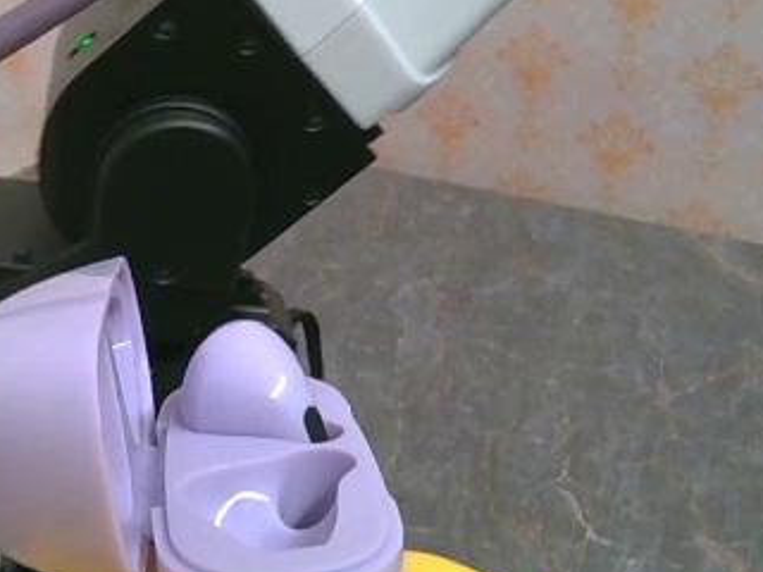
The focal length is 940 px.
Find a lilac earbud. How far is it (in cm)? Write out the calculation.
Position in the image: (244, 382)
Edge pixels: (186, 374), (307, 385)
Size in the image = sqrt((307 - 186)^2 + (385 - 374)^2) = 121 px
Physical size ≈ 1.2 cm
Distance = focal length * physical size / size in the image = 940 * 1.2 / 121 = 9.3 cm
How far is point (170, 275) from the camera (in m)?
0.198
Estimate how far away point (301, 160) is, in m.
0.203
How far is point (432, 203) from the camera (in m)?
0.742
